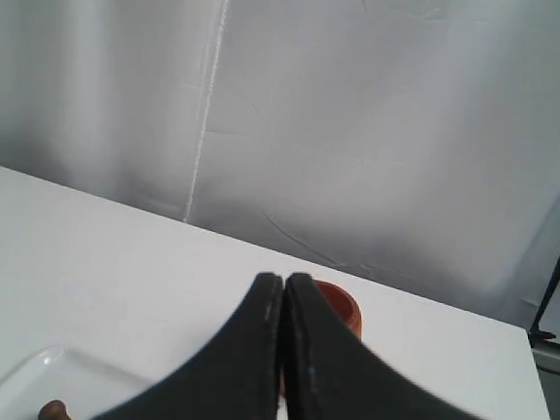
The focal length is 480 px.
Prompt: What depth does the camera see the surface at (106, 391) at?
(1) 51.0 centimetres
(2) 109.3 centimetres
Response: (1) 51.0 centimetres

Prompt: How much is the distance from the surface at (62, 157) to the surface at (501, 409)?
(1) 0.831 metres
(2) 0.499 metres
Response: (1) 0.831 metres

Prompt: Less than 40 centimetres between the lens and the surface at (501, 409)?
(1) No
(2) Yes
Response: (1) No

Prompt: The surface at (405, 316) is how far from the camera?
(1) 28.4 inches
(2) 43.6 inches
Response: (1) 28.4 inches

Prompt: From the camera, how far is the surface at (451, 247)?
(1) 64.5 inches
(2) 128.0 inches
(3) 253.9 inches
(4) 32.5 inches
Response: (4) 32.5 inches

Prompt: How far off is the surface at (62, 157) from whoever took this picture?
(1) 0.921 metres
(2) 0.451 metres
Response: (1) 0.921 metres

